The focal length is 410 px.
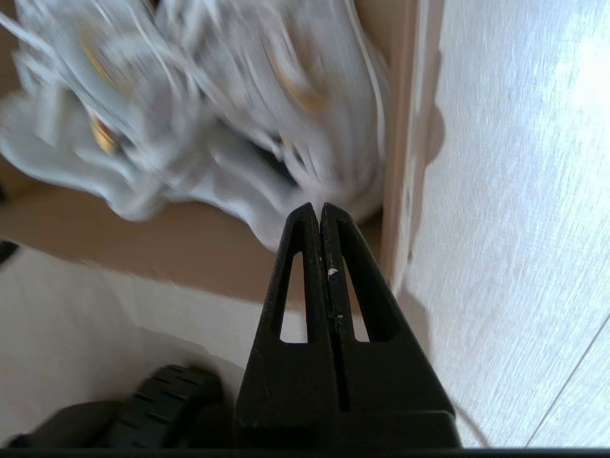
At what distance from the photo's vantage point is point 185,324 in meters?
0.44

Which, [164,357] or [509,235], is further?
[164,357]

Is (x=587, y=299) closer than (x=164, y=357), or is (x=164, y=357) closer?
(x=587, y=299)

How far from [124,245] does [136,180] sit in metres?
0.04

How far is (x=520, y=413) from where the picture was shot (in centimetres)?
33.1

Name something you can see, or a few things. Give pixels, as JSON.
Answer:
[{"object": "box wall", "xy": [404, 127]}, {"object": "blurred shoes", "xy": [194, 95]}]

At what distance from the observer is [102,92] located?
7.51 inches

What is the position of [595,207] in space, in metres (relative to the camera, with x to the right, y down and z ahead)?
(0.171, -0.013, 0.248)

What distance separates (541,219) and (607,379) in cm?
13.0

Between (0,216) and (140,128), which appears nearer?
(140,128)

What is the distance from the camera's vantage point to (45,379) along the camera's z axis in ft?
2.12

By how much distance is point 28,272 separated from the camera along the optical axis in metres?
0.53

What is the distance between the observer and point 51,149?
0.752ft

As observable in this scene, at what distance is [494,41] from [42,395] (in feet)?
2.67

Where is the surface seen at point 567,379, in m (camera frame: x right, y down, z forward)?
(0.189, 0.109, 0.303)

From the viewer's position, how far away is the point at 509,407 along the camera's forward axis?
332mm

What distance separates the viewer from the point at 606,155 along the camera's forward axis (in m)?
0.23

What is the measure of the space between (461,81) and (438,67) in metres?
0.02
